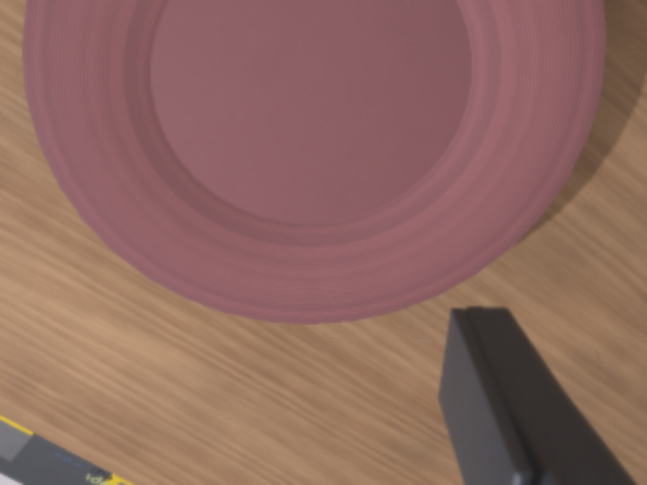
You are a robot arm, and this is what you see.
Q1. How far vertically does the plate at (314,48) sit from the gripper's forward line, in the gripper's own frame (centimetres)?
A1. up: 0.4cm

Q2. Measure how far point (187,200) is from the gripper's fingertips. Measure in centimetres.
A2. 19.9cm

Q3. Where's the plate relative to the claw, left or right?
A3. right

